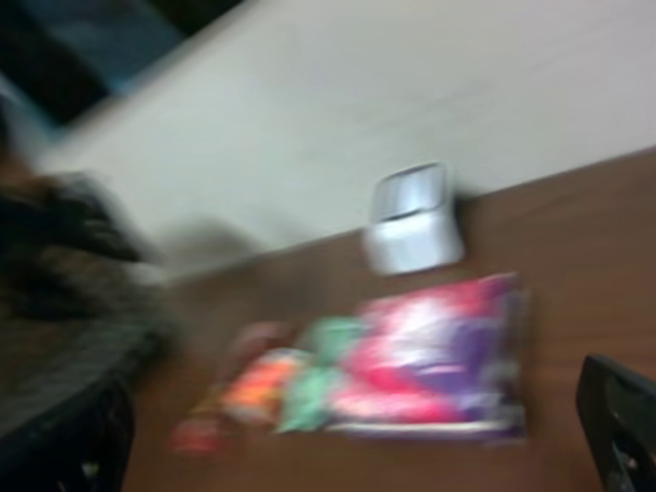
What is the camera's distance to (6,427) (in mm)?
511

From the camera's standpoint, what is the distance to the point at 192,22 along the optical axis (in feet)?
2.03

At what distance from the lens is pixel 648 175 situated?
0.45 m

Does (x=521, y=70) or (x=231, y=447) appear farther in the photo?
(x=521, y=70)

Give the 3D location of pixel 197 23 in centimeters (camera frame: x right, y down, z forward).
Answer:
(-18.0, -30.8, 61.7)

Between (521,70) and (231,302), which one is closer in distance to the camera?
(521,70)

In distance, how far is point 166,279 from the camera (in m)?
1.01

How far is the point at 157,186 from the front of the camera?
84.2 cm

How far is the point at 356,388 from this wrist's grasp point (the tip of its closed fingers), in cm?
23.6

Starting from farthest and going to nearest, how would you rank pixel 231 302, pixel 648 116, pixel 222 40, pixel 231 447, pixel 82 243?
pixel 231 302, pixel 222 40, pixel 648 116, pixel 231 447, pixel 82 243

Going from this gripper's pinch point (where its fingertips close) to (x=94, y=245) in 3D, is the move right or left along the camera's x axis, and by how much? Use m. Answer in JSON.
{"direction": "left", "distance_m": 0.196}

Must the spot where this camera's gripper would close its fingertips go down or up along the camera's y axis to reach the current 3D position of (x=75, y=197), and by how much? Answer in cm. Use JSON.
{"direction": "up", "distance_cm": 7.7}

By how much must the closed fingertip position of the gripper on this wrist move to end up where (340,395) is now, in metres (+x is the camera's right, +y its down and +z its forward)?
(0.007, 0.076, 0.232)

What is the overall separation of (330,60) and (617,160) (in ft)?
1.22

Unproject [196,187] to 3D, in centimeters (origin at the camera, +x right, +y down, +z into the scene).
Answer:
(-23.5, -10.4, 80.2)

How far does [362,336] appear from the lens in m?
0.37

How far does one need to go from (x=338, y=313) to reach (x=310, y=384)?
0.531 ft

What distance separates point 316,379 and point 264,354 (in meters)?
0.18

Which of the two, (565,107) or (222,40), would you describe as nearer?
(565,107)

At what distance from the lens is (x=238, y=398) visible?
0.45 meters

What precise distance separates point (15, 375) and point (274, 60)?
50.2 centimetres

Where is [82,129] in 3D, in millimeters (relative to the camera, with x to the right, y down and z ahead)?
(-455, -217, 833)

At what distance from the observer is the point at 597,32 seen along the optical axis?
44.9 cm

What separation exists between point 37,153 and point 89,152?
0.503 feet

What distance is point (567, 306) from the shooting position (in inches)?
14.02

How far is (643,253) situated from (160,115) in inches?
27.47

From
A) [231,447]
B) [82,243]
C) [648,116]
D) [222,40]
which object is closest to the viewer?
[82,243]
